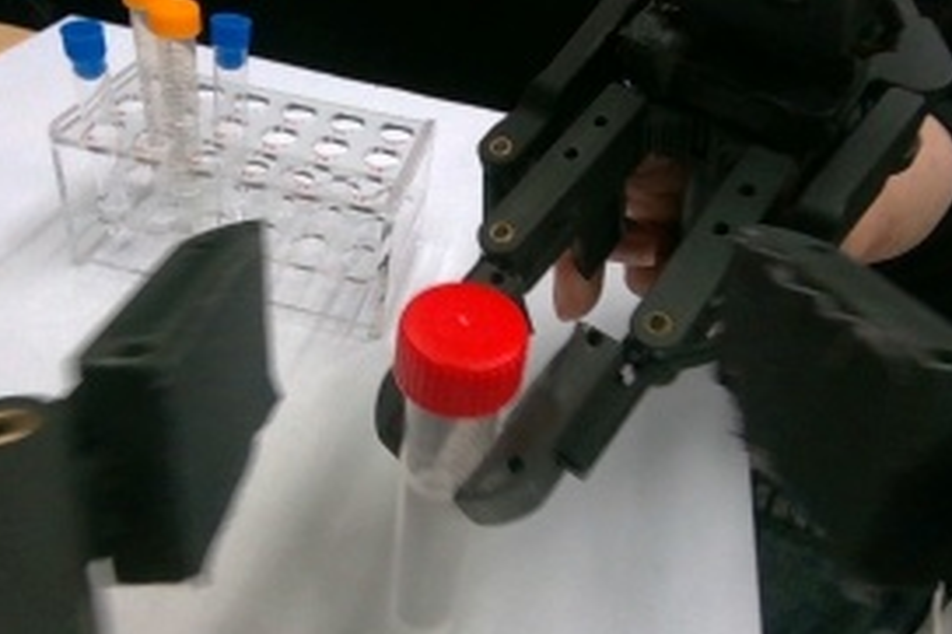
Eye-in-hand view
(1) Which way, closer to the camera or farther from it, must the blue cap at (229, 22) be carried to arrive at the red cap at (467, 327)?
Solution: Closer
(2) Is the red cap at (467, 327) narrow enough to be grasped by fingers that can open only to 0.01 m? (Y/N)
Solution: N
(3) Taking the blue cap at (229, 22) as the fixed target, in which direction, right or left, must the red cap at (467, 327) travel within the frame?
Solution: Left
(4) Up or down in the image: which way must the red cap at (467, 327) move to reach the blue cap at (229, 22)?
Solution: Up
